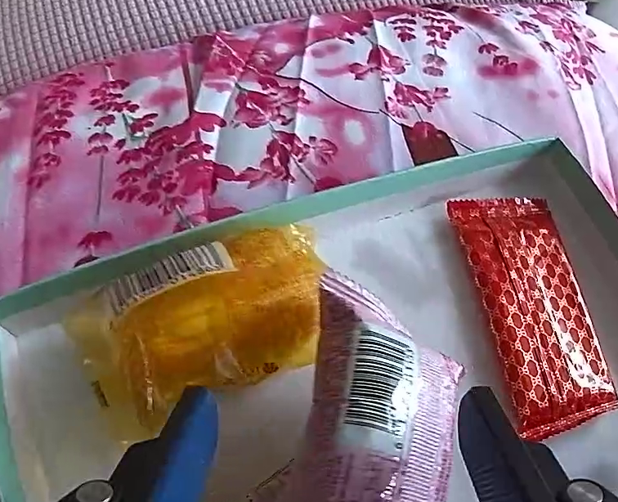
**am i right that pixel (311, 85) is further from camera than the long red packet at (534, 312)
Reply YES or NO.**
YES

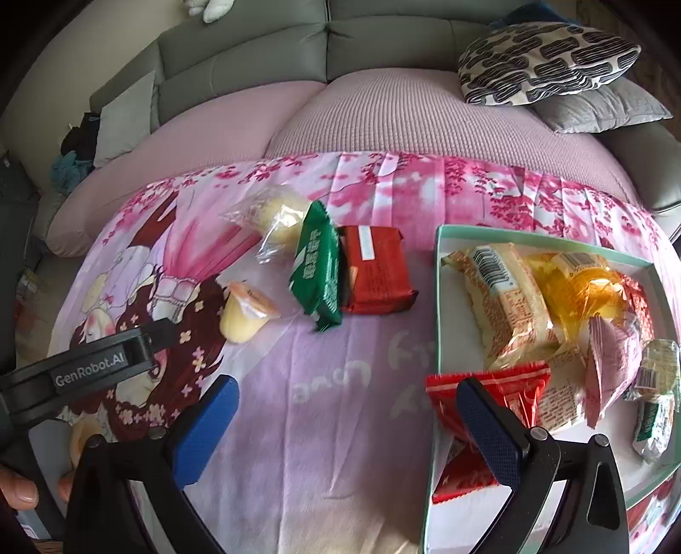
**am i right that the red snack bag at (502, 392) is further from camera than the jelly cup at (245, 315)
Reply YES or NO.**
NO

